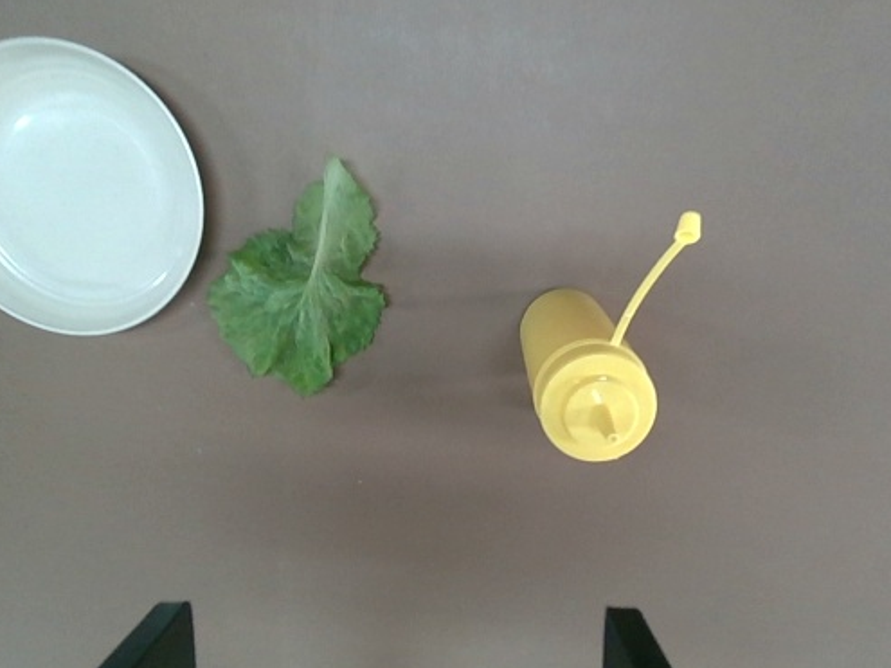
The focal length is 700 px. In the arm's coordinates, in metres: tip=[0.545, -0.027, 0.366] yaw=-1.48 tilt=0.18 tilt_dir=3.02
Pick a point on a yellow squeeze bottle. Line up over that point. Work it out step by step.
Yellow squeeze bottle: at (594, 393)
Where the gripper would land: (451, 307)
Gap right in the picture ≈ 0.078 m
Gap up in the picture ≈ -0.009 m
Picture right, in the arm's axes = (cos(yaw), sin(yaw)) = (cos(-1.48), sin(-1.48)) = (0.091, -0.996)
Picture up, in the arm's axes = (-sin(yaw), cos(yaw)) = (0.996, 0.091)
Move = gap right × picture right + gap up × picture up = 0.078 × (0.091, -0.996) + (-0.009) × (0.996, 0.091) = (-0.002, -0.079) m
Goal = tip + move = (0.545, -0.027) + (-0.002, -0.079) = (0.543, -0.106) m
Distance to move = √((-0.002)² + (-0.079)²) = 0.079 m
Already lined up (within 0.02 m)? 0.079 ≥ 0.02, so no
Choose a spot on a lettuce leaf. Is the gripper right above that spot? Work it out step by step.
Lettuce leaf: at (294, 305)
Where the gripper would land: (451, 307)
Gap right in the picture ≈ -0.113 m
Gap up in the picture ≈ 0.005 m
Picture right, in the arm's axes = (cos(yaw), sin(yaw)) = (cos(-1.48), sin(-1.48)) = (0.091, -0.996)
Picture up, in the arm's axes = (-sin(yaw), cos(yaw)) = (0.996, 0.091)
Move = gap right × picture right + gap up × picture up = -0.113 × (0.091, -0.996) + 0.005 × (0.996, 0.091) = (-0.005, 0.113) m
Goal = tip + move = (0.545, -0.027) + (-0.005, 0.113) = (0.540, 0.086) m
Distance to move = √((-0.005)² + 0.113²) = 0.113 m
Lined up (within 0.02 m)? 0.113 ≥ 0.02, so no
